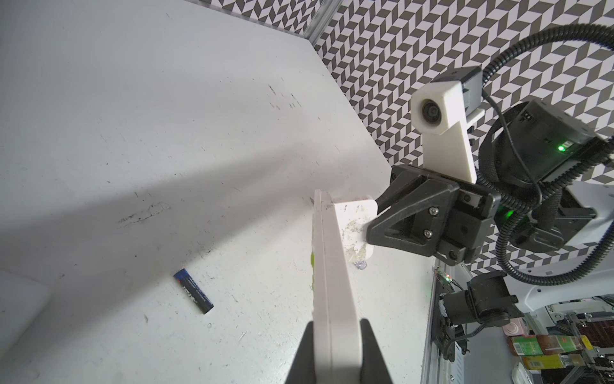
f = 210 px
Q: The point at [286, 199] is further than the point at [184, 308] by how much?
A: roughly 5.3 in
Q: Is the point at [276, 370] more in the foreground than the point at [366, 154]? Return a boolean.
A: true
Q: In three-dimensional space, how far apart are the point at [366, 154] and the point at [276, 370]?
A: roughly 19.6 in
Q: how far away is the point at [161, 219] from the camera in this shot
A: roughly 8.0 in
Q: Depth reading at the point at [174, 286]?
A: roughly 7.4 in
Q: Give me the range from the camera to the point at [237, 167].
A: roughly 11.2 in
